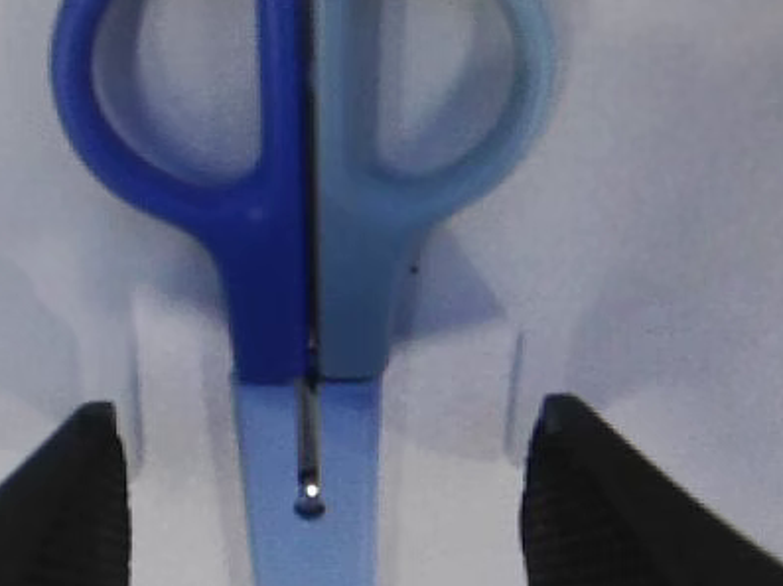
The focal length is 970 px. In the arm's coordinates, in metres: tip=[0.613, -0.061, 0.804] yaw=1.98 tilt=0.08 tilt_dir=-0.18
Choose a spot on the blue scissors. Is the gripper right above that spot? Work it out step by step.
Blue scissors: at (304, 219)
Going straight down, the gripper lands at: (320, 425)
Gap right in the image ~ -0.003 m
Gap up in the image ~ 0.029 m
Image right, in the arm's axes = (cos(yaw), sin(yaw)) = (cos(1.98), sin(1.98)) = (-0.398, 0.917)
Image up, in the arm's axes = (-sin(yaw), cos(yaw)) = (-0.917, -0.398)
Move = gap right * image right + gap up * image up = -0.003 * (-0.398, 0.917) + 0.029 * (-0.917, -0.398) = (-0.025, -0.014) m
New position = tip + move = (0.613, -0.061) + (-0.025, -0.014) = (0.588, -0.075) m
Distance to move = sqrt((-0.025)**2 + (-0.014)**2) = 0.029 m
Lined up (within 0.02 m)? 0.029 >= 0.02, so no
